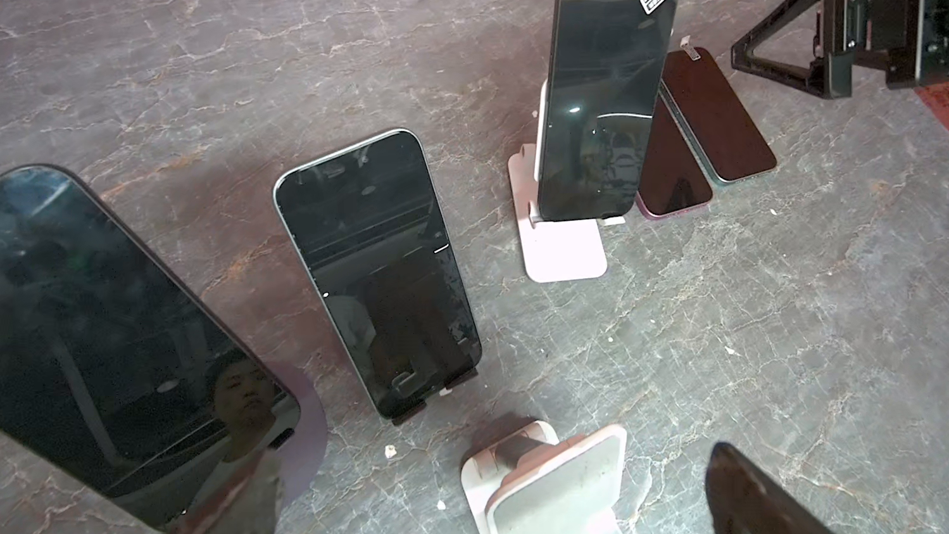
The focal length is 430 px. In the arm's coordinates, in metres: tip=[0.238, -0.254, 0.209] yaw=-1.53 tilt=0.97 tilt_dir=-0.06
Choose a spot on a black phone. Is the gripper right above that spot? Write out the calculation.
Black phone: at (45, 322)
Spot straight below the gripper: (449, 468)
Gap right in the image ≈ -0.155 m
Gap up in the image ≈ 0.043 m
Image right, in the arm's axes = (cos(yaw), sin(yaw)) = (cos(-1.53), sin(-1.53)) = (0.041, -0.999)
Image up, in the arm's axes = (-sin(yaw), cos(yaw)) = (0.999, 0.041)
Move = gap right · image right + gap up · image up = -0.155 · (0.041, -0.999) + 0.043 · (0.999, 0.041) = (0.037, 0.157) m
New position = tip + move = (0.238, -0.254) + (0.037, 0.157) = (0.275, -0.097) m
Distance to move = √(0.037² + 0.157²) = 0.161 m
Lined up (within 0.02 m)? 0.161 ≥ 0.02, so no
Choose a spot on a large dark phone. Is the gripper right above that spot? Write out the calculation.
Large dark phone: at (610, 42)
Spot straight below the gripper: (449, 468)
Gap right in the image ≈ 0.075 m
Gap up in the image ≈ 0.202 m
Image right, in the arm's axes = (cos(yaw), sin(yaw)) = (cos(-1.53), sin(-1.53)) = (0.041, -0.999)
Image up, in the arm's axes = (-sin(yaw), cos(yaw)) = (0.999, 0.041)
Move = gap right · image right + gap up · image up = 0.075 · (0.041, -0.999) + 0.202 · (0.999, 0.041) = (0.205, -0.067) m
New position = tip + move = (0.238, -0.254) + (0.205, -0.067) = (0.443, -0.321) m
Distance to move = √(0.205² + (-0.067)²) = 0.216 m
Lined up (within 0.02 m)? 0.216 ≥ 0.02, so no
